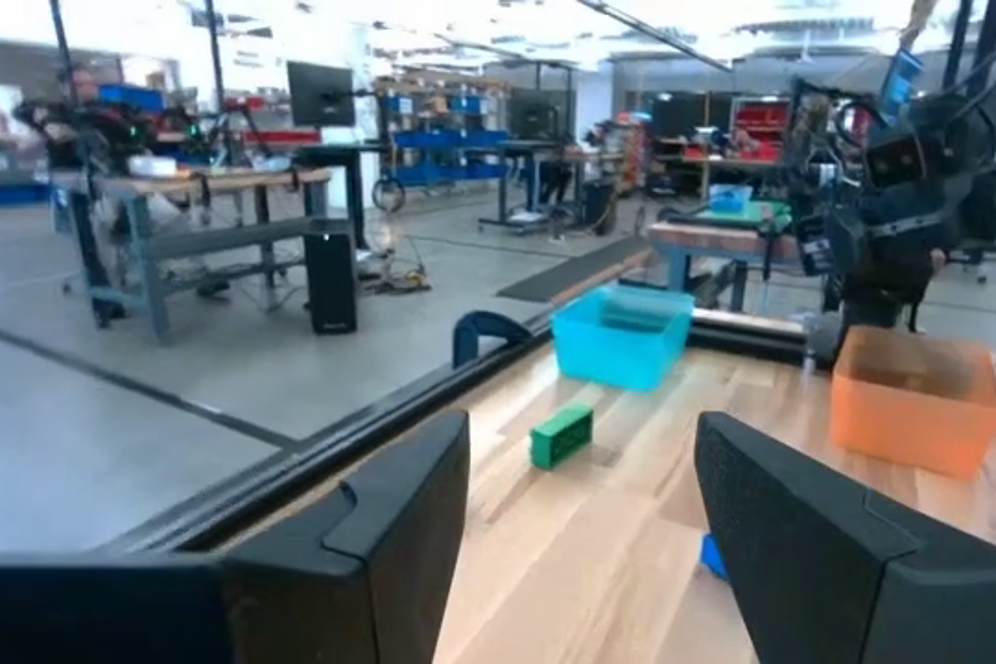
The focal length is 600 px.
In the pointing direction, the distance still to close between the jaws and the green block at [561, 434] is 34.4 cm.
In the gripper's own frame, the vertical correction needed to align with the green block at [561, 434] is 19.0 cm down.
